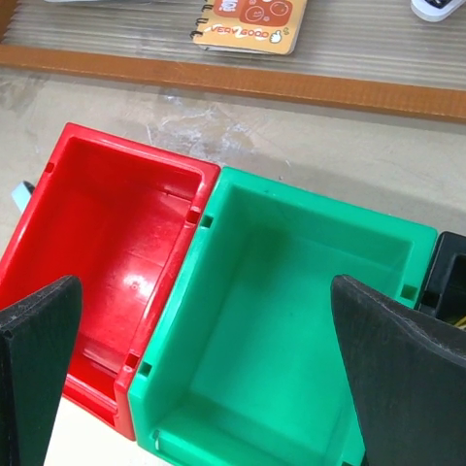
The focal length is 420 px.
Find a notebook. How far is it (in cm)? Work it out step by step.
Pixel: (251, 26)
Opposite edges: (197, 27), (299, 27)
Apparent span = 299 − 197 = 102 px
Physical span ≈ 8.1 cm
Distance from the camera = focal length × physical span / apparent span = 420 × 8.1 / 102 = 33.4 cm
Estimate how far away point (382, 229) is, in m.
0.215
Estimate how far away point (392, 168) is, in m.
0.299
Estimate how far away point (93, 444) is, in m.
0.312
